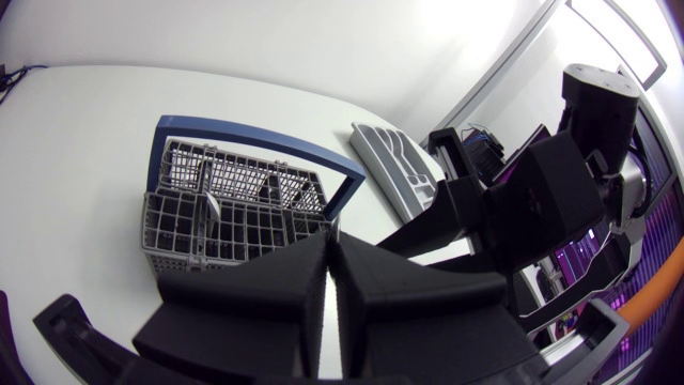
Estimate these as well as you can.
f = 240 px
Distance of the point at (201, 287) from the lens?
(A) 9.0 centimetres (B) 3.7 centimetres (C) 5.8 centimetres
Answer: B
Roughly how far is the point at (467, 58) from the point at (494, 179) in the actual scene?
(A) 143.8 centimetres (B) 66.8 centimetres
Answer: B
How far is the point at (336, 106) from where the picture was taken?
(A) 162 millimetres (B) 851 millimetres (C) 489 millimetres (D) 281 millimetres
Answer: B
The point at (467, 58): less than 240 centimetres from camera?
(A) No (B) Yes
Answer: B
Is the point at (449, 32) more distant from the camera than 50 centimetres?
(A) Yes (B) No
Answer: A
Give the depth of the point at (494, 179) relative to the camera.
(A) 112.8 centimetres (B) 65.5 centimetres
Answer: A
